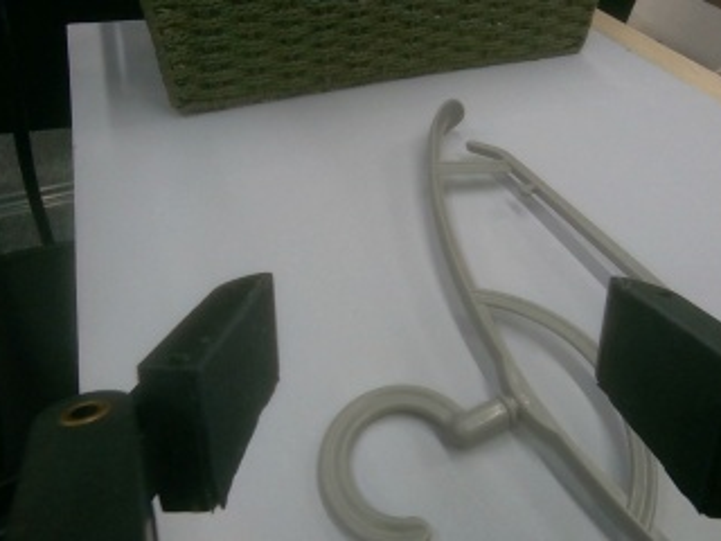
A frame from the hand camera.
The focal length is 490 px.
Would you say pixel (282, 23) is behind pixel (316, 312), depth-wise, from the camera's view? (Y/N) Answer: Y
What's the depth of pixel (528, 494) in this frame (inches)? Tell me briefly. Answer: 7.2 in from the camera.
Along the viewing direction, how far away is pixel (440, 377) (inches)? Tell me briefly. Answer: Roughly 8.6 in.
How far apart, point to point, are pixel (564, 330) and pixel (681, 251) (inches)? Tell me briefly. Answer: Just about 4.4 in.
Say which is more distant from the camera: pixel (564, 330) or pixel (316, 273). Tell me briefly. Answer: Pixel (316, 273), it's more distant.
